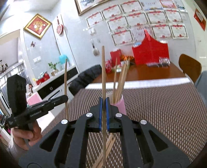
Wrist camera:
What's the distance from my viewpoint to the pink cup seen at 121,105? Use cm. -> 25.0 centimeters.
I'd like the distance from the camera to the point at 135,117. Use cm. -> 27.6 centimeters.
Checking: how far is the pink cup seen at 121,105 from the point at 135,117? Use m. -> 0.102 meters.
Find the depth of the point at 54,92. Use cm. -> 104.2 centimeters.
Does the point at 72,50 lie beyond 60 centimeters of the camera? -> Yes.
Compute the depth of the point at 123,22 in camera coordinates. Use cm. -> 79.5 centimeters.
